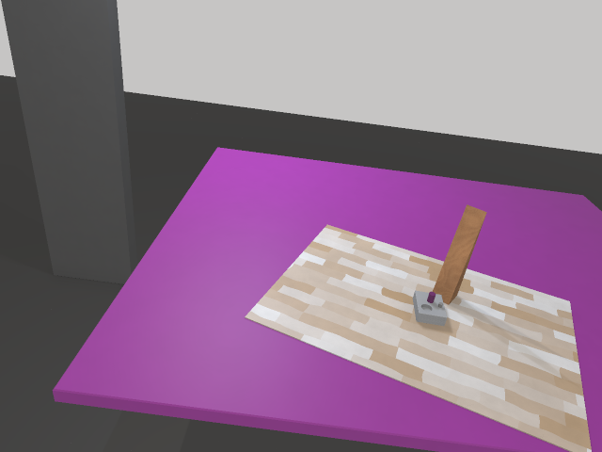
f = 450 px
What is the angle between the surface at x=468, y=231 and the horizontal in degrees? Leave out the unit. 77
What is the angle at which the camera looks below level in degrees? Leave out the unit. 29
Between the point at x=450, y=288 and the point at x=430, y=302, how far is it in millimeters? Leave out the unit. 65
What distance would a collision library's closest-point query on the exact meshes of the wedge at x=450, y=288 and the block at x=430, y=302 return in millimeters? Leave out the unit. 9
